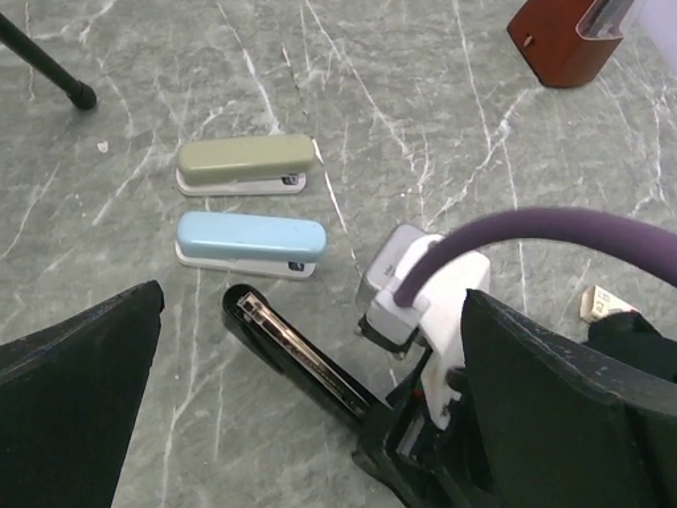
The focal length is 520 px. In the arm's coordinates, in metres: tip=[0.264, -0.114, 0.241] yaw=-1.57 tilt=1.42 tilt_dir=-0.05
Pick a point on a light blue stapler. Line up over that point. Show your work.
Light blue stapler: pixel (250, 242)
Where the gripper would land: (205, 428)
Offset right in the image ~ 0.010 m
Offset up in the image ~ 0.116 m
Image right, in the arm's axes = (cos(yaw), sin(yaw)) = (cos(-1.57), sin(-1.57)) = (0.001, -1.000)
Image up, in the arm's axes = (-sin(yaw), cos(yaw)) = (1.000, 0.001)
Move = offset right * image right + offset up * image up = 0.010 * (0.001, -1.000) + 0.116 * (1.000, 0.001) = (0.116, -0.010) m
Target = tip + move = (0.264, -0.114) + (0.116, -0.010) = (0.380, -0.124) m
Distance to move = sqrt(0.116**2 + (-0.010)**2) = 0.116 m
Lined up before moving (within 0.02 m)? 0.116 >= 0.02, so no
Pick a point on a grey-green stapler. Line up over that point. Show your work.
Grey-green stapler: pixel (243, 163)
Where the gripper would land: (205, 428)
Offset right in the image ~ -0.002 m
Offset up in the image ~ 0.181 m
Image right, in the arm's axes = (cos(yaw), sin(yaw)) = (cos(-1.57), sin(-1.57)) = (0.001, -1.000)
Image up, in the arm's axes = (-sin(yaw), cos(yaw)) = (1.000, 0.001)
Move = offset right * image right + offset up * image up = -0.002 * (0.001, -1.000) + 0.181 * (1.000, 0.001) = (0.181, 0.002) m
Target = tip + move = (0.264, -0.114) + (0.181, 0.002) = (0.445, -0.112) m
Distance to move = sqrt(0.181**2 + 0.002**2) = 0.181 m
Lined up before moving (within 0.02 m)? 0.181 >= 0.02, so no
